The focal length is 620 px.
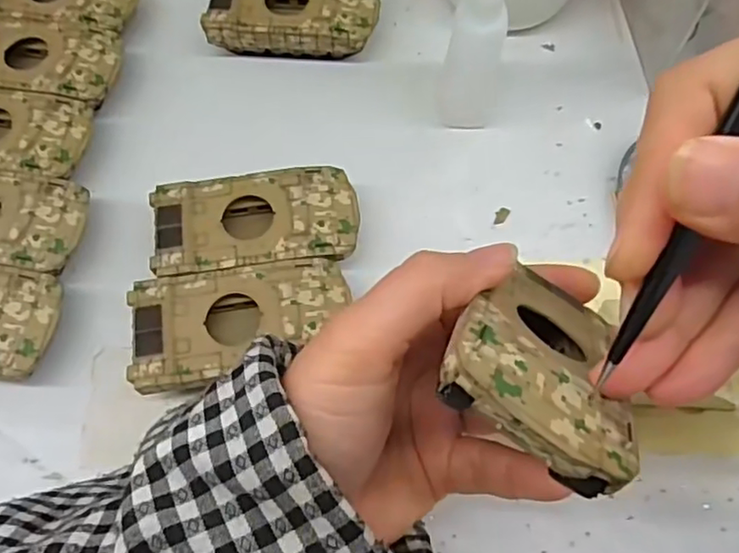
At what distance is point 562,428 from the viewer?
0.466 ft

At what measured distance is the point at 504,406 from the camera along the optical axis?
5.47 inches

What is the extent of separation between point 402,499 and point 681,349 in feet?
0.319

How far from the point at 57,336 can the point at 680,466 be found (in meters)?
0.283

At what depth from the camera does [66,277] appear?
29.1cm

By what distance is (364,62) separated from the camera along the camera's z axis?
367 millimetres

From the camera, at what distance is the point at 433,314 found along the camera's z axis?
174 mm

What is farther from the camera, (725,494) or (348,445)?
(725,494)

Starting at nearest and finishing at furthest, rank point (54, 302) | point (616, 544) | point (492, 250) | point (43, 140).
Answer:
point (492, 250), point (616, 544), point (54, 302), point (43, 140)

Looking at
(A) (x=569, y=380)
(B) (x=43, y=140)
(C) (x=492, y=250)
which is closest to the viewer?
(A) (x=569, y=380)

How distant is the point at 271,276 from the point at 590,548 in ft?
0.574

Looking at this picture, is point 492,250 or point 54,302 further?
point 54,302

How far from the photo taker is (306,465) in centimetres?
15.6

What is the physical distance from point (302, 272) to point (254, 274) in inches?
0.86

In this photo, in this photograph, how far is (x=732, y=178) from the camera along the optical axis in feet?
0.401

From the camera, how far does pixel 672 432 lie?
0.274 metres

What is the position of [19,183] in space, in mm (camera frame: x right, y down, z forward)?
(-175, -47, 303)

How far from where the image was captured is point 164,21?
0.367 metres

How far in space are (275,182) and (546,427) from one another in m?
0.200

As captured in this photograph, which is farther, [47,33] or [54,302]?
[47,33]

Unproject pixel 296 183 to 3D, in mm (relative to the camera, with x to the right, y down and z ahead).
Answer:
(-36, -46, 302)

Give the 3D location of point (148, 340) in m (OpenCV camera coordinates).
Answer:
(-0.097, 0.028, 0.268)

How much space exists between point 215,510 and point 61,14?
31.7 cm
